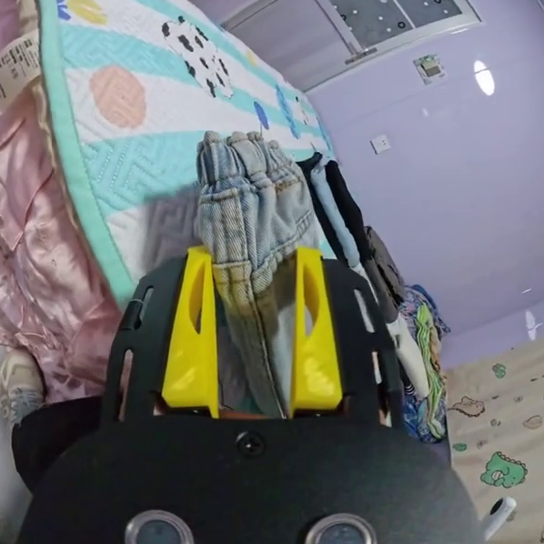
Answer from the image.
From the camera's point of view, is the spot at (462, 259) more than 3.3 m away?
No

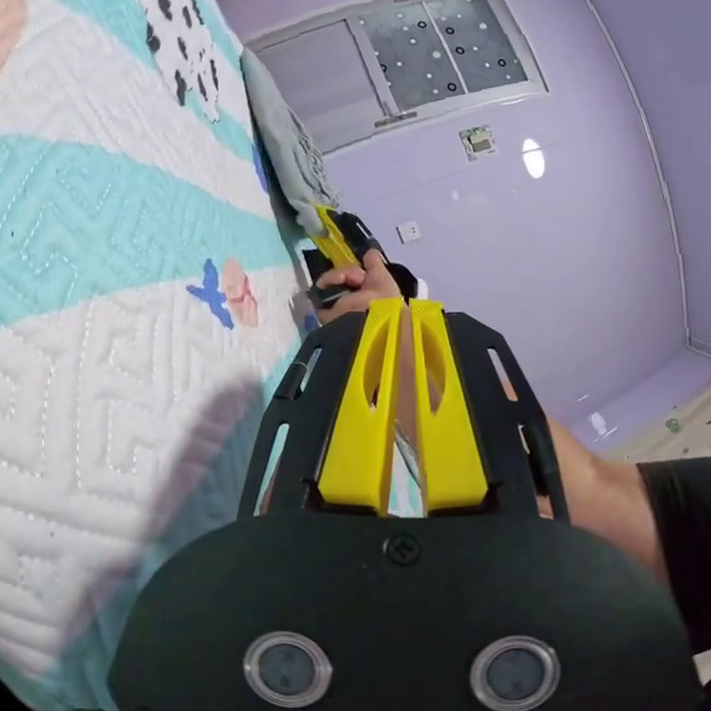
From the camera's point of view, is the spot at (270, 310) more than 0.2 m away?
Yes

